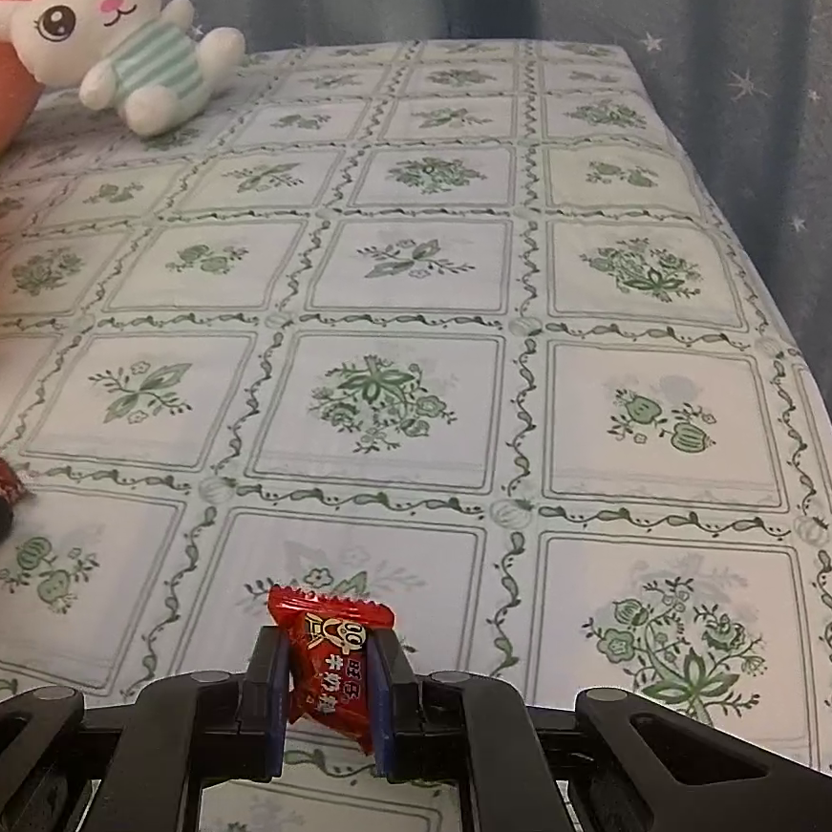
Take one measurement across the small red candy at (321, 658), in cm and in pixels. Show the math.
Physical size ≈ 2.4 cm
Edge pixels: (311, 717), (333, 598)
Size in pixels = √((333 − 311)² + (717 − 598)²) = 121 px
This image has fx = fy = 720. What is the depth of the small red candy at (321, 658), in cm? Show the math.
Depth = focal length × physical size ÷ size in pixels = 720 × 2.4 ÷ 121 = 14.3 cm
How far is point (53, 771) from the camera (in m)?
0.074
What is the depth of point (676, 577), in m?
0.191
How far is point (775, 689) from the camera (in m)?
0.161
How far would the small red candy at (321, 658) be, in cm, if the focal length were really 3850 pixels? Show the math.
Depth = focal length × physical size ÷ size in pixels = 3850 × 2.4 ÷ 121 = 76.4 cm
